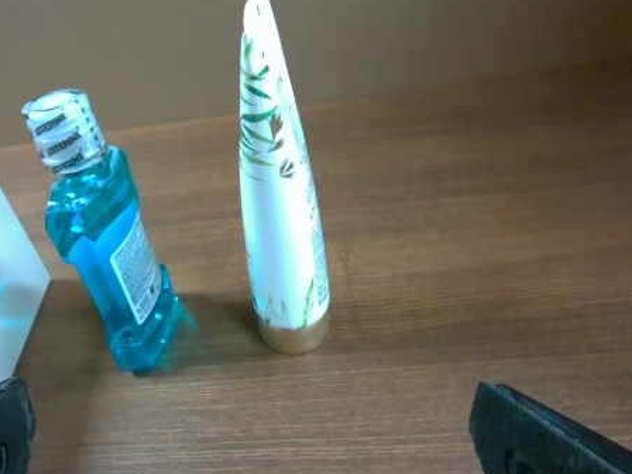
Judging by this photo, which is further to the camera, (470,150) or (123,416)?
(470,150)

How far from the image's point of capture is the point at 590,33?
61.9 centimetres

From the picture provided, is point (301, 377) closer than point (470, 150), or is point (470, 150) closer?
point (301, 377)

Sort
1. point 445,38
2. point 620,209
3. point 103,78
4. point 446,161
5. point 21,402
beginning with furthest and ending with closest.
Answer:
point 445,38
point 103,78
point 446,161
point 620,209
point 21,402

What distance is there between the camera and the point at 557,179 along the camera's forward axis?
44.1 centimetres

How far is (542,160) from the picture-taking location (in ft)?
1.535

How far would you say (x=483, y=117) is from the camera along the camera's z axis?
54.5 cm

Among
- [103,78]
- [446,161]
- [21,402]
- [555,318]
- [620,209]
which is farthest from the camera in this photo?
[103,78]

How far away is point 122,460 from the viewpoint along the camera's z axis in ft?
0.812

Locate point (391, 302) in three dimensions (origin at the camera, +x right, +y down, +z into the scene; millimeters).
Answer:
(52, 47, 334)

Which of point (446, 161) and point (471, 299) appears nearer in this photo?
point (471, 299)

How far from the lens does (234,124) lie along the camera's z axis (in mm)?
573

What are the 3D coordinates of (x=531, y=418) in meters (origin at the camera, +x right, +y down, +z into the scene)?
(0.037, 0.031, 0.083)

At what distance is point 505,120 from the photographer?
0.535 metres

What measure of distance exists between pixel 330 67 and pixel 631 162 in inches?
13.25

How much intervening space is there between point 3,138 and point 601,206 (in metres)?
0.684

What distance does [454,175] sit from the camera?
17.90 inches

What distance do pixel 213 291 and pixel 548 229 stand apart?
0.886 ft

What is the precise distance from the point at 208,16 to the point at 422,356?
447mm

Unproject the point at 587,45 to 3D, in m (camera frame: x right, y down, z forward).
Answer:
(0.347, -0.247, 0.628)

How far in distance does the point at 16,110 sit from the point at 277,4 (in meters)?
0.360

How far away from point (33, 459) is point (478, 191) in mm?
400

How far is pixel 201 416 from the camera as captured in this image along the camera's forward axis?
0.268 m
